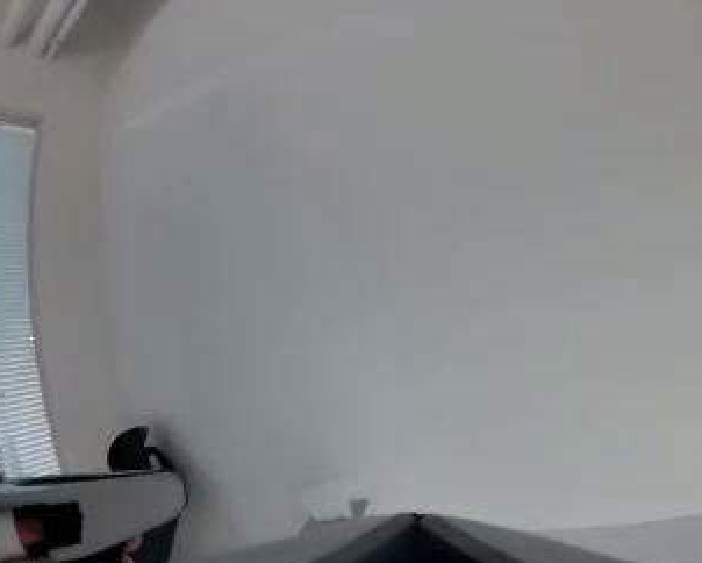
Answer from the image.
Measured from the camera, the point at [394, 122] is 596 mm away.
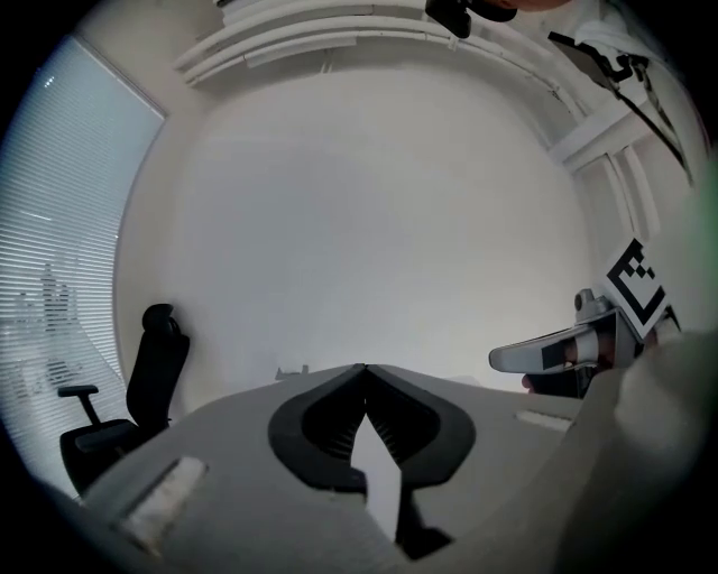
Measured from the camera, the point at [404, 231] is 612 mm away.
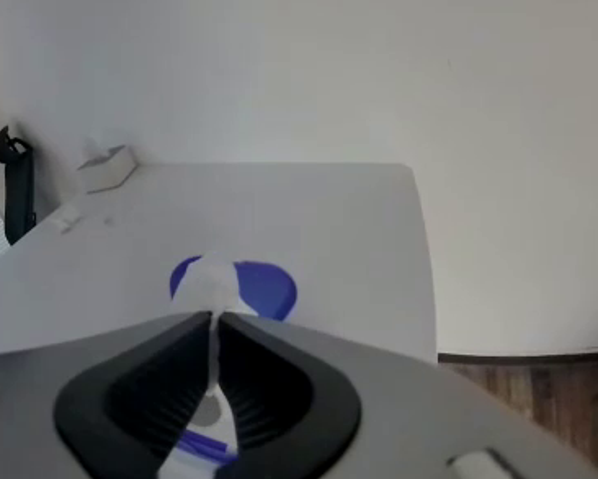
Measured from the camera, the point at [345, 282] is 278 mm away.
